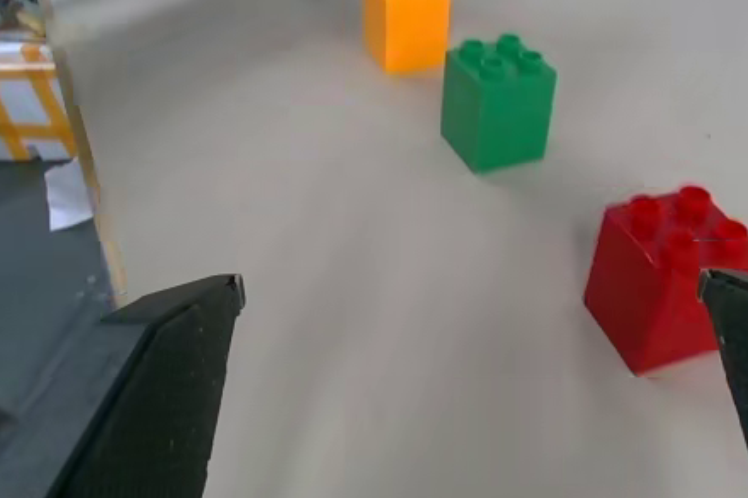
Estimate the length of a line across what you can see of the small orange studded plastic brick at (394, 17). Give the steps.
Actual size ≈ 3.9 cm
Edge pixels: (364, 17), (447, 17)
Size in the image = 447 - 364 = 83 px
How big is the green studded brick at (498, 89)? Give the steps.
Actual size ≈ 5.0 cm
Edge pixels: (493, 168), (502, 36)
Size in the image = √((502 - 493)² + (168 - 36)²) = 132 px
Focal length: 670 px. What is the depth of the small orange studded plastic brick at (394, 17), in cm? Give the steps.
Distance from the camera = focal length × actual size / size in the image = 670 × 3.9 / 83 = 31.5 cm
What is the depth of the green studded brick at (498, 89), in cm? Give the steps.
Distance from the camera = focal length × actual size / size in the image = 670 × 5.0 / 132 = 25.4 cm
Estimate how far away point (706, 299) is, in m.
0.10
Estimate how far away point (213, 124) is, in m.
0.28
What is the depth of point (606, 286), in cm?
19.2
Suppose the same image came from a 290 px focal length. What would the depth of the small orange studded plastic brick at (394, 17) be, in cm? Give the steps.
Distance from the camera = focal length × actual size / size in the image = 290 × 3.9 / 83 = 13.6 cm
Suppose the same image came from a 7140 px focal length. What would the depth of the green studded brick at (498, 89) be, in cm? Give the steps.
Distance from the camera = focal length × actual size / size in the image = 7140 × 5.0 / 132 = 270.5 cm
